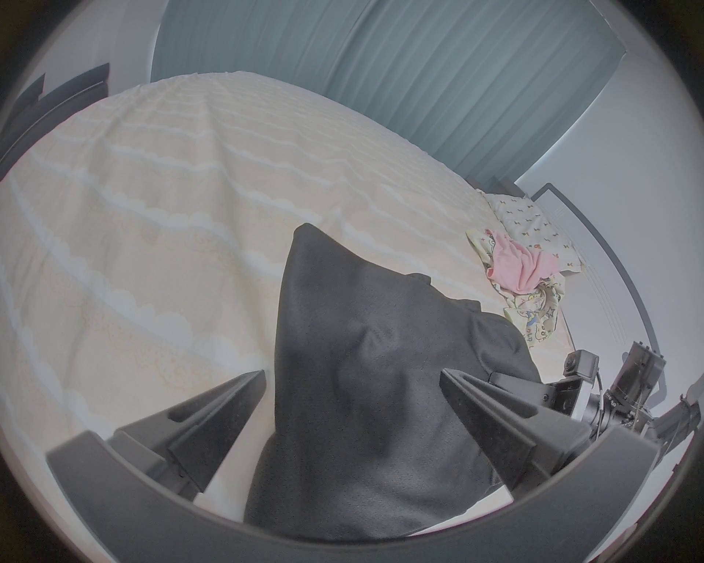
Point 214,305 lies at roughly 107 mm from the camera.
Between point 340,279 and point 513,173, the nearer to the camera turns out to be point 340,279.
Point 389,242 lies at a distance from point 214,305 of about 194 mm.
The camera sees point 359,263 at a depth of 161 mm.
